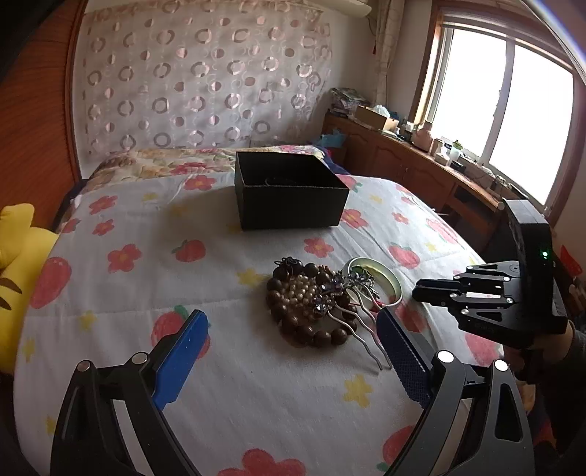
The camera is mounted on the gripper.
measured depth of point (407, 412) (m) = 0.125
dist point (214, 185) to point (457, 188) (m) = 1.356
point (274, 64)–point (407, 412) distance (m) = 2.228
point (457, 188) camera range (m) = 1.057
nearer of point (431, 180) and point (214, 185) = point (214, 185)
closest to lens, point (274, 64) or point (439, 145) = point (439, 145)
point (178, 231) range from camera (m) = 0.237
